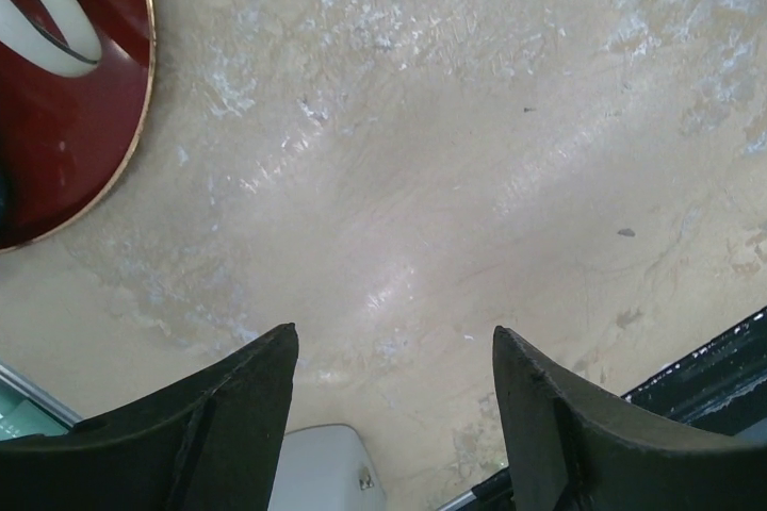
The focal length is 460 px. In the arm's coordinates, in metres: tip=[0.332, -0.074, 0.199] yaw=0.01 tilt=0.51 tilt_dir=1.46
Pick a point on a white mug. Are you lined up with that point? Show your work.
White mug: pixel (68, 58)
Where the gripper would land: (388, 205)
Offset right in the image ≈ -0.144 m
Offset up in the image ≈ 0.088 m
Image right, in the arm's axes = (cos(yaw), sin(yaw)) = (cos(0.01), sin(0.01)) = (1.000, 0.010)
Image up, in the arm's axes = (-sin(yaw), cos(yaw)) = (-0.010, 1.000)
Move = offset right · image right + offset up · image up = -0.144 · (1.000, 0.010) + 0.088 · (-0.010, 1.000) = (-0.145, 0.087) m
Target = tip + move = (0.332, -0.074) + (-0.145, 0.087) = (0.187, 0.013) m
Length of the move = √((-0.145)² + 0.087²) = 0.169 m
Lined up (within 0.02 m)? 0.169 ≥ 0.02, so no
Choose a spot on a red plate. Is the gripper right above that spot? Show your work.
Red plate: pixel (55, 125)
Where the gripper would land: (388, 205)
Offset right in the image ≈ -0.204 m
Offset up in the image ≈ 0.056 m
Image right, in the arm's axes = (cos(yaw), sin(yaw)) = (cos(0.01), sin(0.01)) = (1.000, 0.010)
Image up, in the arm's axes = (-sin(yaw), cos(yaw)) = (-0.010, 1.000)
Move = offset right · image right + offset up · image up = -0.204 · (1.000, 0.010) + 0.056 · (-0.010, 1.000) = (-0.205, 0.054) m
Target = tip + move = (0.332, -0.074) + (-0.205, 0.054) = (0.127, -0.020) m
Length of the move = √((-0.205)² + 0.054²) = 0.212 m
Lined up (within 0.02 m)? 0.212 ≥ 0.02, so no
